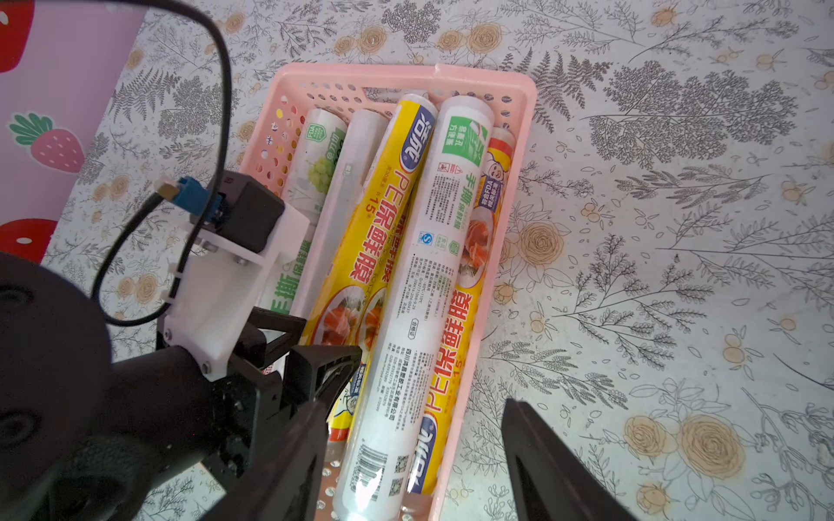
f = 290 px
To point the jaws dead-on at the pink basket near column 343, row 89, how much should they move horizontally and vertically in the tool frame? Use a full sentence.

The alignment correction needed for the pink basket near column 343, row 89 in the end effector's frame is 7.3 centimetres left and 9.6 centimetres up.

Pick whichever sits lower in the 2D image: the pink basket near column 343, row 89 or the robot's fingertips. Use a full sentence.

In the 2D image, the robot's fingertips appear lower than the pink basket near column 343, row 89.

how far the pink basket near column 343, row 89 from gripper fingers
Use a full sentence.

The gap between the jaw tips and the pink basket is about 30.1 centimetres.

